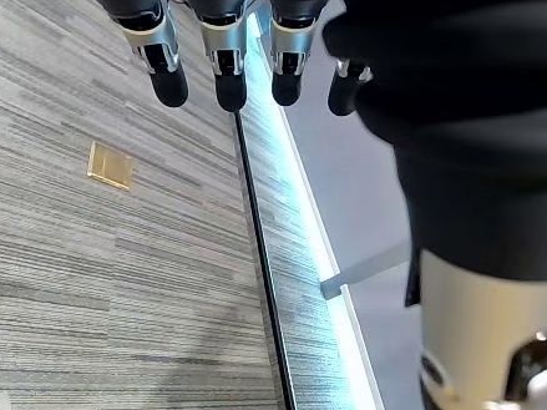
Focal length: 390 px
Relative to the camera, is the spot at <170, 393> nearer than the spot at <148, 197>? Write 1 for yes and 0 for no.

1

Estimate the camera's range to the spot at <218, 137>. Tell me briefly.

122.9 centimeters or so.

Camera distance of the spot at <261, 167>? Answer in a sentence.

The spot at <261, 167> sits about 135.5 centimeters away.

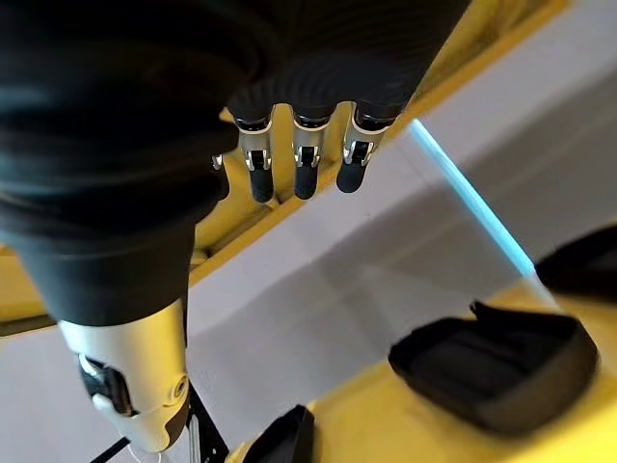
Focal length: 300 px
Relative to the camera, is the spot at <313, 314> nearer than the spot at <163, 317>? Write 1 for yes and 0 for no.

0

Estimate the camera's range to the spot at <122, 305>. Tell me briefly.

6.7 centimeters or so.

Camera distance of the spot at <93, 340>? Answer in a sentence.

The spot at <93, 340> sits about 7.2 centimeters away.

